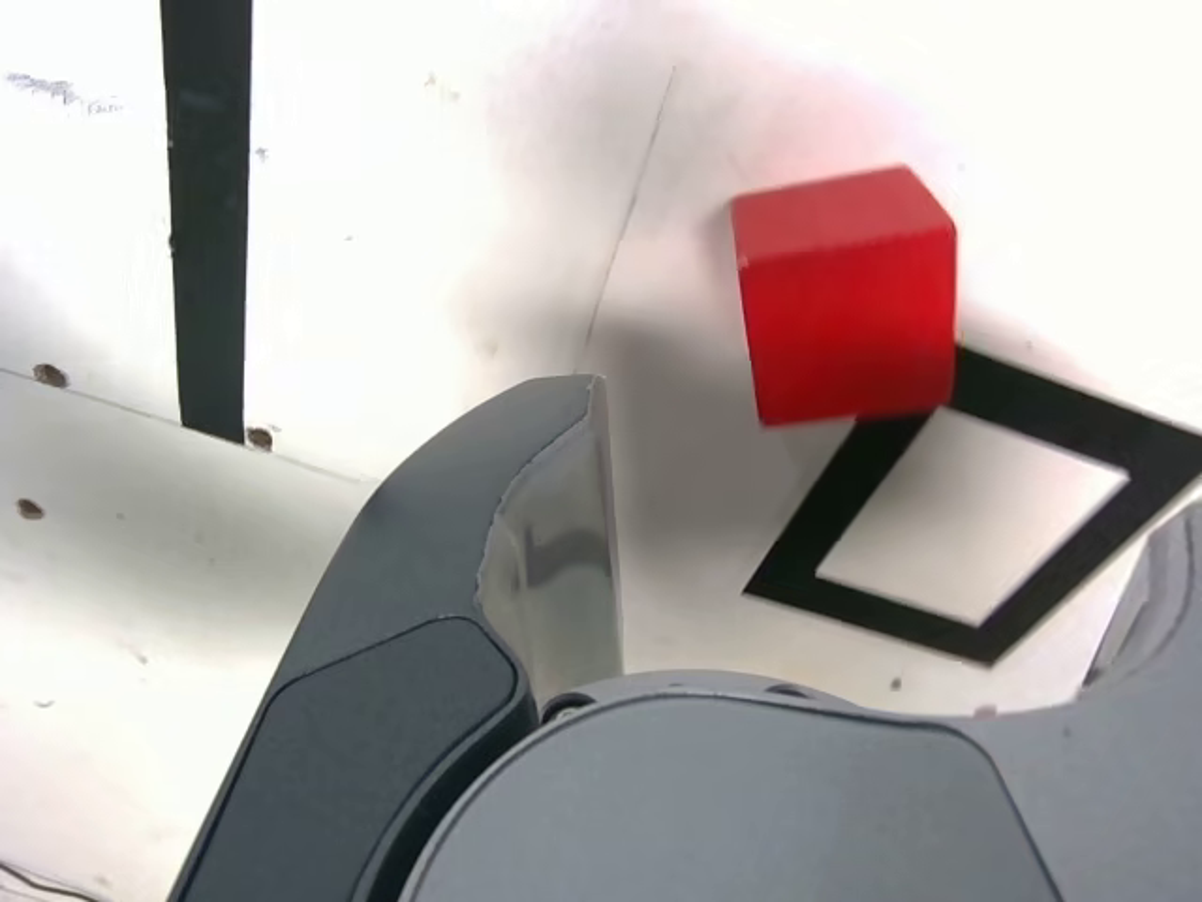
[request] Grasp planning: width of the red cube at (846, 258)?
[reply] 4.0 cm
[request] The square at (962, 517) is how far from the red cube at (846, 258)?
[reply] 11.9 cm
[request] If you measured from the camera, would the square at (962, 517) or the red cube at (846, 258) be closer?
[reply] The red cube
